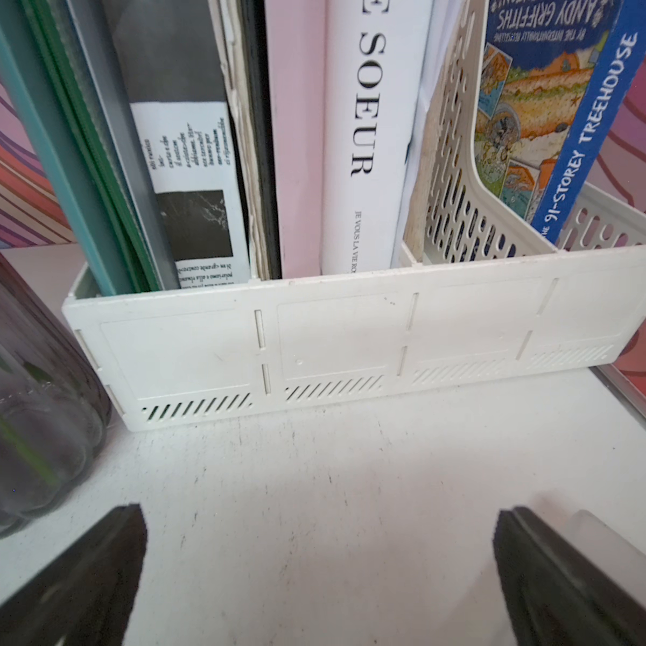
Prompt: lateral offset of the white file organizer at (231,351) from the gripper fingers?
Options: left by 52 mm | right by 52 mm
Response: left by 52 mm

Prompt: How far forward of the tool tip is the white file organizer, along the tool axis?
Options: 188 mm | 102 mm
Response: 102 mm

